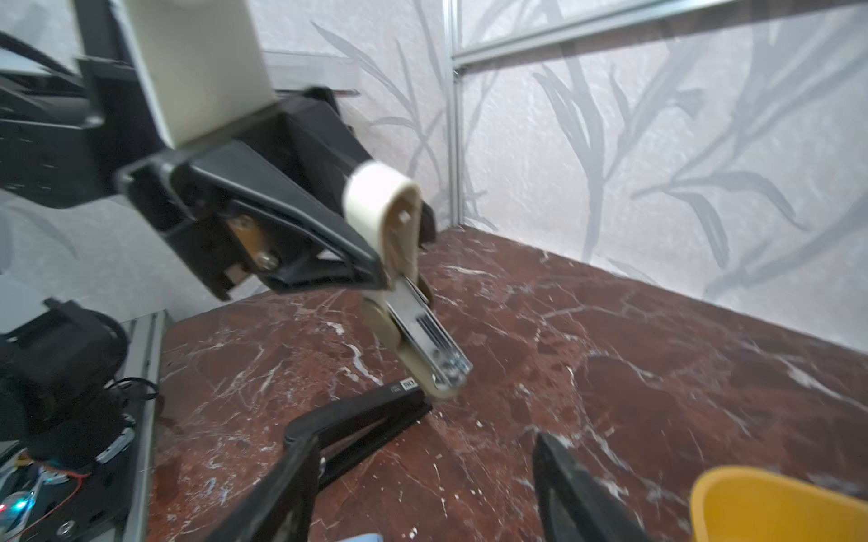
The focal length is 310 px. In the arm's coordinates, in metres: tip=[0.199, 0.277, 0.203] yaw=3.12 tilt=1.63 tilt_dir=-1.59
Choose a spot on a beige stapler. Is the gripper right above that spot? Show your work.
Beige stapler: pixel (380, 197)
Going straight down, the gripper lands: below the image
Gap right in the image ~ -0.008 m
Gap up in the image ~ 0.028 m
Image right, in the arm's axes = (cos(yaw), sin(yaw)) = (cos(3.12), sin(3.12)) = (-1.000, 0.022)
Image up, in the arm's axes = (-sin(yaw), cos(yaw)) = (-0.022, -1.000)
Move = gap right * image right + gap up * image up = -0.008 * (-1.000, 0.022) + 0.028 * (-0.022, -1.000) = (0.007, -0.028) m
Target = tip + move = (0.199, 0.277) + (0.007, -0.028) = (0.206, 0.249) m
Distance to move = sqrt(0.007**2 + (-0.028)**2) = 0.029 m
Lined up (within 0.02 m)? 0.029 >= 0.02, so no
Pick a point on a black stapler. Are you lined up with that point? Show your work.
Black stapler: pixel (362, 418)
Going straight down, the gripper lands: below the image
Gap right in the image ~ -0.064 m
Gap up in the image ~ 0.145 m
Image right, in the arm's axes = (cos(yaw), sin(yaw)) = (cos(3.12), sin(3.12)) = (-1.000, 0.022)
Image up, in the arm's axes = (-sin(yaw), cos(yaw)) = (-0.022, -1.000)
Move = gap right * image right + gap up * image up = -0.064 * (-1.000, 0.022) + 0.145 * (-0.022, -1.000) = (0.061, -0.146) m
Target = tip + move = (0.199, 0.277) + (0.061, -0.146) = (0.260, 0.131) m
Distance to move = sqrt(0.061**2 + (-0.146)**2) = 0.158 m
Lined up (within 0.02 m)? 0.158 >= 0.02, so no
